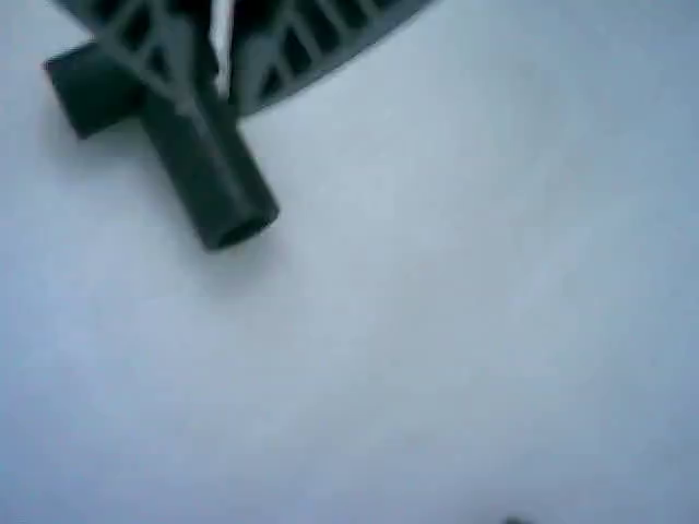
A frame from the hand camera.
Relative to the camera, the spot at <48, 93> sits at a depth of 0.226 meters.
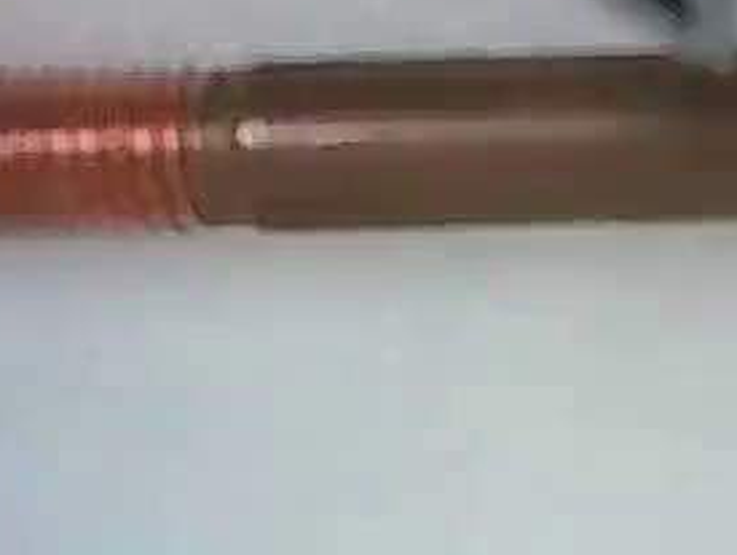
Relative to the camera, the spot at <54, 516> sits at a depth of 0.163 meters.
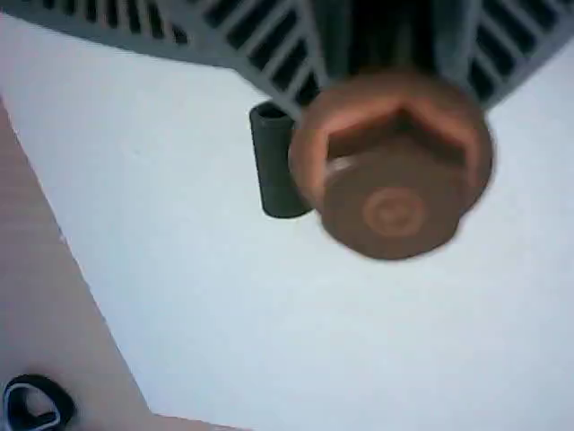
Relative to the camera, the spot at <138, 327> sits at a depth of 0.195 meters.
